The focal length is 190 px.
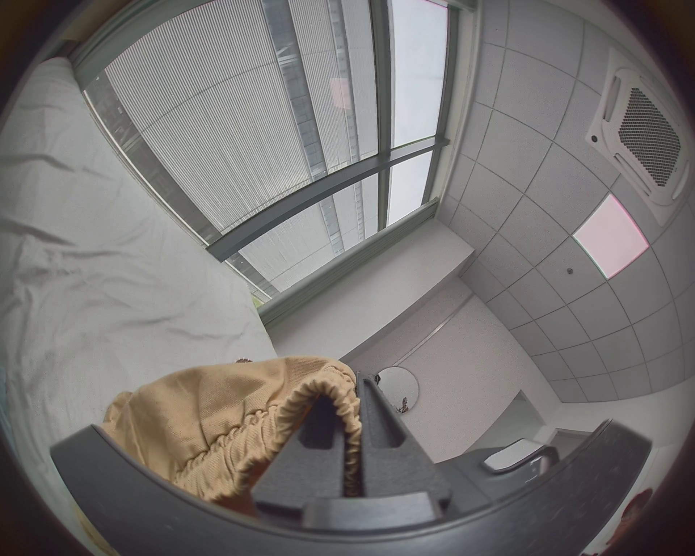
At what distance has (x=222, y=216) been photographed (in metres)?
1.13

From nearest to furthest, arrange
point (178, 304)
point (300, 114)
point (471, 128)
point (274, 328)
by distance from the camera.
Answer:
point (178, 304)
point (300, 114)
point (471, 128)
point (274, 328)

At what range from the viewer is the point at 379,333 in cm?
210.8

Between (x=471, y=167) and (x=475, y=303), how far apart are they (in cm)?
206.1

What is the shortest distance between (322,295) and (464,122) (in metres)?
2.39

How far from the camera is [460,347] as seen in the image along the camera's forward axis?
95.55 inches

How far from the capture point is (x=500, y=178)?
1365mm

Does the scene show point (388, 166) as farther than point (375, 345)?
No

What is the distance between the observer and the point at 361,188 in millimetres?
1648

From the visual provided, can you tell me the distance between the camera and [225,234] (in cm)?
123.9

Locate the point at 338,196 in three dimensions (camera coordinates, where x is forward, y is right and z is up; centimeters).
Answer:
(155.7, -7.3, 71.0)

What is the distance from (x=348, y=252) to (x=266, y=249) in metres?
0.89

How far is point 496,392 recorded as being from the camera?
6.786 ft

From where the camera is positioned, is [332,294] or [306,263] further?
[332,294]

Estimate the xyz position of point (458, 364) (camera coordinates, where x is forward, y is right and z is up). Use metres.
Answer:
(2.335, 1.614, -1.257)

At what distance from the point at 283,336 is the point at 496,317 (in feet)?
10.46

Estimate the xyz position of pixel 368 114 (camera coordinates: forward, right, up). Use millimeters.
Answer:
(1164, 165, 1265)

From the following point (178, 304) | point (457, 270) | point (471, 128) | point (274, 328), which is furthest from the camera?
point (457, 270)

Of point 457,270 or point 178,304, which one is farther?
point 457,270

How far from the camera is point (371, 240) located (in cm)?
211.9

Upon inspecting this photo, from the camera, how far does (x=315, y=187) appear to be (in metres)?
1.38

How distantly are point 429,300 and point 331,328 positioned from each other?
162.4 centimetres

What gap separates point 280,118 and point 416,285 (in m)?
2.06
